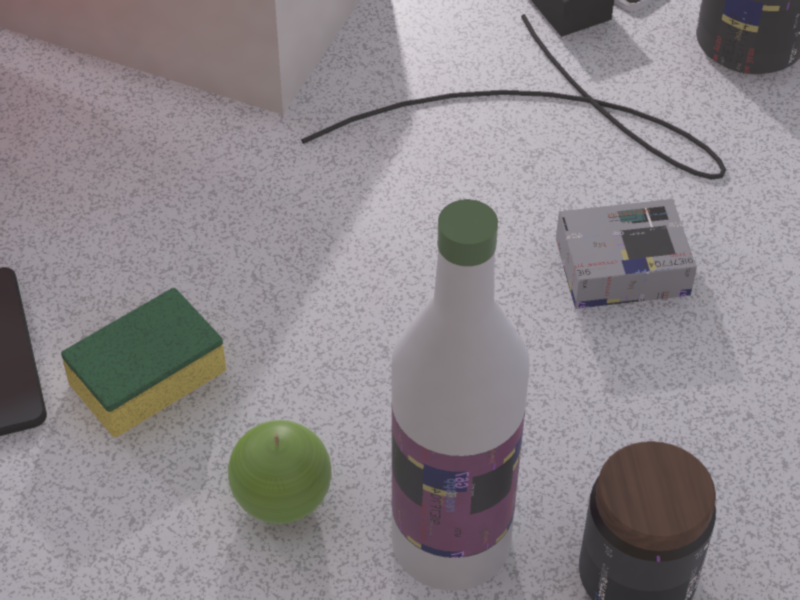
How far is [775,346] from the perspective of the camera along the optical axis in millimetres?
1150

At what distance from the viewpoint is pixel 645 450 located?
97.5 cm

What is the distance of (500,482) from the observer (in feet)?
3.113

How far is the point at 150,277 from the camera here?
1188mm

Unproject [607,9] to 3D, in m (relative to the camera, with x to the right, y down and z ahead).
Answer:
(0.170, -0.238, 1.352)

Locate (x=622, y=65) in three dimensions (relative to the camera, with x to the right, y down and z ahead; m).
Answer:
(0.179, -0.189, 1.331)

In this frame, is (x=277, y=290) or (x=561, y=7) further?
(x=561, y=7)

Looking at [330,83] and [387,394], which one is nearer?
[387,394]

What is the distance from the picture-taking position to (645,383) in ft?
3.706

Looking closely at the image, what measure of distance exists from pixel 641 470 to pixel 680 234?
26.0 cm

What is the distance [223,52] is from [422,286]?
25.0 centimetres

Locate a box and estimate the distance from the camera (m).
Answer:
[625,253], 1.161 m

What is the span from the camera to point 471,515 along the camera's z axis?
0.961 m

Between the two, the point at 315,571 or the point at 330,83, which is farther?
the point at 330,83

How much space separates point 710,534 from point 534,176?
0.379 meters

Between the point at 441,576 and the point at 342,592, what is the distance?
63mm

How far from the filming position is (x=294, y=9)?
1.246 m

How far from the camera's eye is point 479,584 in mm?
1030

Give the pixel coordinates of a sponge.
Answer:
[144, 361]
